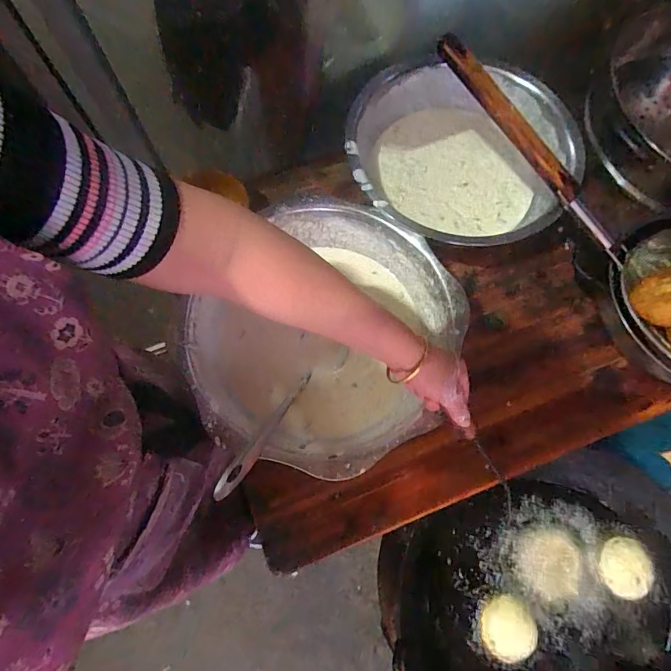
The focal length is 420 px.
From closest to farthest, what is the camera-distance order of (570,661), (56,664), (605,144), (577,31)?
(56,664) < (570,661) < (605,144) < (577,31)

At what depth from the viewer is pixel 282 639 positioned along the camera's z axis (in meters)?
1.149

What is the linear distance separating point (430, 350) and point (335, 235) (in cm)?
26.1

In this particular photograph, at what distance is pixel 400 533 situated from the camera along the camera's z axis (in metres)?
0.697

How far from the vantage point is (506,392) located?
23.47 inches

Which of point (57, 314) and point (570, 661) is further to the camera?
point (570, 661)

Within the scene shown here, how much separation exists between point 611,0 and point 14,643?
1193mm

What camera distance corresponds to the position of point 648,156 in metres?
0.661

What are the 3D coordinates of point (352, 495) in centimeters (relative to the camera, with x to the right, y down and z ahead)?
(2.2, 20.8, 55.0)

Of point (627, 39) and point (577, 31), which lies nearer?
point (627, 39)

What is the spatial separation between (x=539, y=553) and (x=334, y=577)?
2.358 feet

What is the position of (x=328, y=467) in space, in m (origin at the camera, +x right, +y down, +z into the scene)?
(-0.007, 0.146, 0.468)

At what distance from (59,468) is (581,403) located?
620 mm

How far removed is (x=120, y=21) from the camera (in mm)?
574

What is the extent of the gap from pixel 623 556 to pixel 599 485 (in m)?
0.103

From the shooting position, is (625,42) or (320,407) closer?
(320,407)

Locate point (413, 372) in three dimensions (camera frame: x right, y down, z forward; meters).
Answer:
(0.080, 0.038, 0.434)

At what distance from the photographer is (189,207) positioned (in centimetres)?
30.3

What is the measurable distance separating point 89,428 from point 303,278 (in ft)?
0.612

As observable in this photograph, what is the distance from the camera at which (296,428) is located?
0.536 m

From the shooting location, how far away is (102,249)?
276mm

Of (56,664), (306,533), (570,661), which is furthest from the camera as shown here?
(570,661)

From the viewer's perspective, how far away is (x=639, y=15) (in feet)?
2.570
